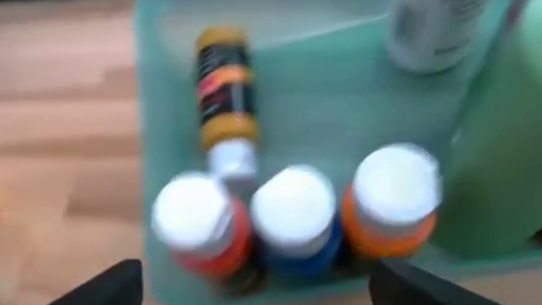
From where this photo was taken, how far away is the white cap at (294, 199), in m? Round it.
0.15

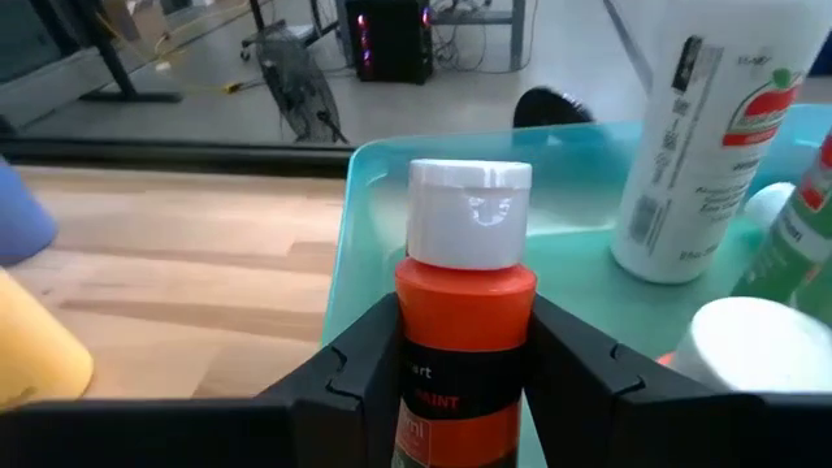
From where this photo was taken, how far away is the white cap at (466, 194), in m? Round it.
0.09

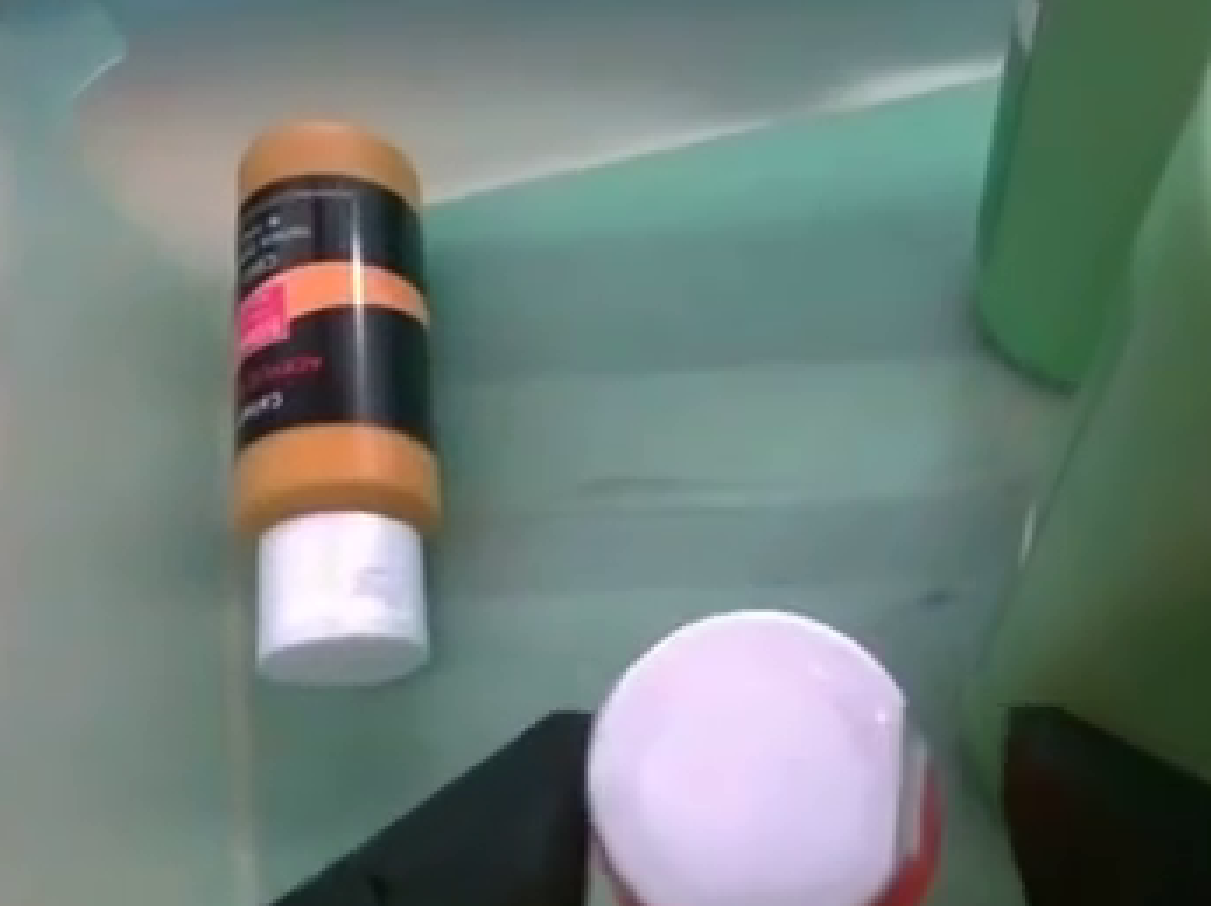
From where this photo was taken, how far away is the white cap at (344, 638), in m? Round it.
0.18

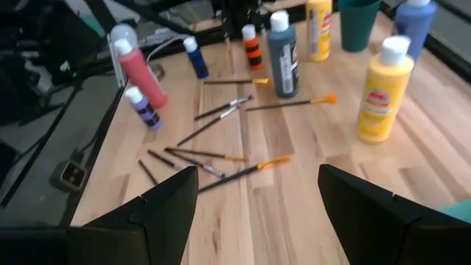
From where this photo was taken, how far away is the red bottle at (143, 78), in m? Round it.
0.51

